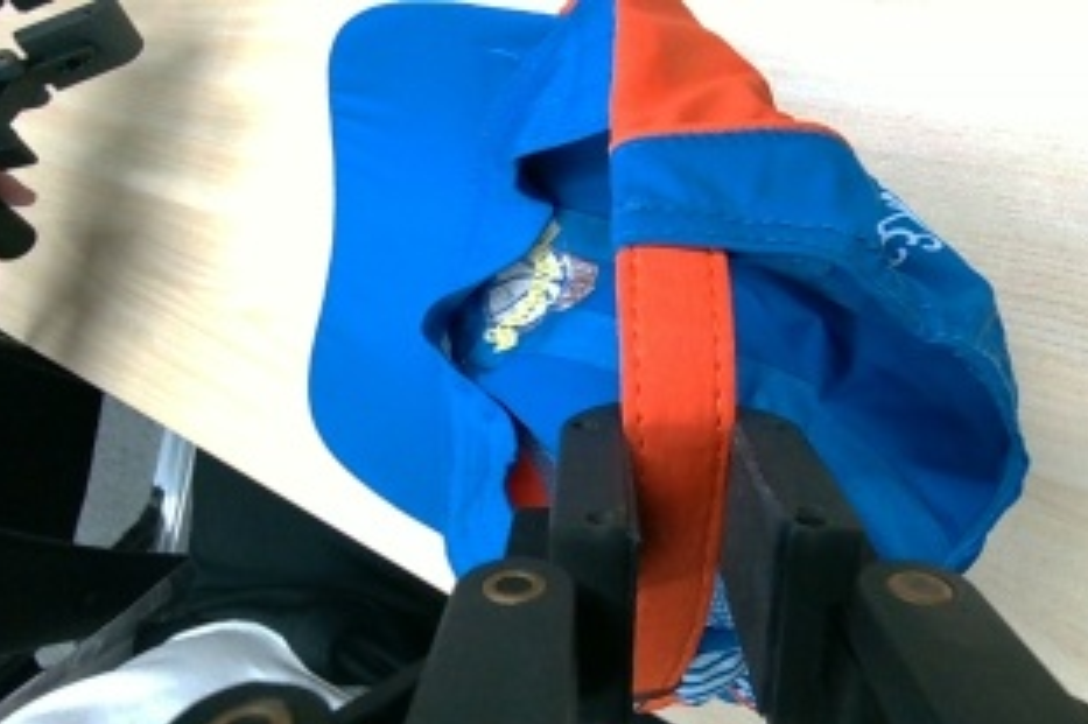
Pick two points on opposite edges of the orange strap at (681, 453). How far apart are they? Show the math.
True size ≈ 6.0 cm
Edges: (672, 248), (690, 657)
Size in pixels = √((690 − 672)² + (657 − 248)²) = 409 px
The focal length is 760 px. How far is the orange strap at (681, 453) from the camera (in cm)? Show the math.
Distance = focal length × true size ÷ size in pixels = 760 × 6.0 ÷ 409 = 11.1 cm
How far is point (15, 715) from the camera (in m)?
0.343
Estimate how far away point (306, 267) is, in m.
0.317
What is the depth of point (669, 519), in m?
0.106
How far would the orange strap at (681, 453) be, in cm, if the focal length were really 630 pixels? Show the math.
Distance = focal length × true size ÷ size in pixels = 630 × 6.0 ÷ 409 = 9.2 cm
